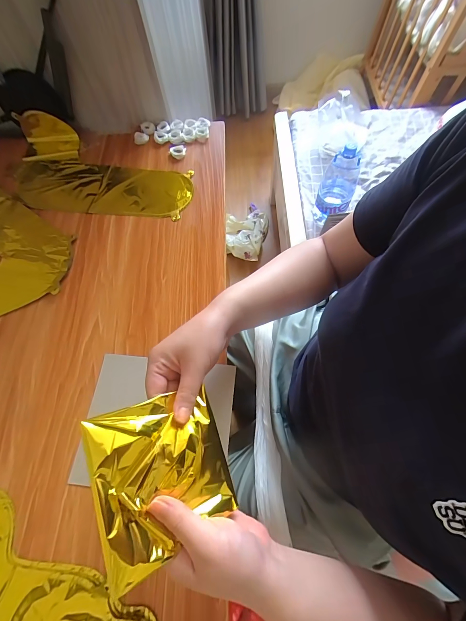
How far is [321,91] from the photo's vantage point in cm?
160.3

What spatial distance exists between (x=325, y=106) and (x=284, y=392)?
88.1 centimetres

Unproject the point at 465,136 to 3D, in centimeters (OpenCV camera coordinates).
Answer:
(18.4, -13.8, 22.1)

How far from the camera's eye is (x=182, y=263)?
0.465 meters

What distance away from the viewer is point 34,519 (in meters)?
0.329

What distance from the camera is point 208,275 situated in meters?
0.453

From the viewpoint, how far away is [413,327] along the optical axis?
0.747 ft

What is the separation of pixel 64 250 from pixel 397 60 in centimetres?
155.0

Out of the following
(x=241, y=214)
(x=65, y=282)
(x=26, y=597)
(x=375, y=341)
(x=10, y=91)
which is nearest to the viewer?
(x=375, y=341)

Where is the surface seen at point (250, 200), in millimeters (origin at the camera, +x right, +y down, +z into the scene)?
(104, -644, 1621)

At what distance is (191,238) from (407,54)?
1.347 m

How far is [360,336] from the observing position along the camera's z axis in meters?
0.284

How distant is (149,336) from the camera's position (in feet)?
1.342

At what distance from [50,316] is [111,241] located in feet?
0.507

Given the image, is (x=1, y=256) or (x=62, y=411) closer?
(x=62, y=411)

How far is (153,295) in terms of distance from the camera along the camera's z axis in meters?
0.440

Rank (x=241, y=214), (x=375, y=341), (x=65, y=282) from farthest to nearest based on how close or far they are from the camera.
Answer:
(x=241, y=214), (x=65, y=282), (x=375, y=341)

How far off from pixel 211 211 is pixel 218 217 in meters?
0.020

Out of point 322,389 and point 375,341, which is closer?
point 375,341

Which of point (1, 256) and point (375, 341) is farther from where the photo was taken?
point (1, 256)

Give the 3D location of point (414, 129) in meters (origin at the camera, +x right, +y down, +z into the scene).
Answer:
(0.661, -0.658, 1.011)

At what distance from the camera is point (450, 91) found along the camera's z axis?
1.031 meters

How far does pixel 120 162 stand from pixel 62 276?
0.265 m
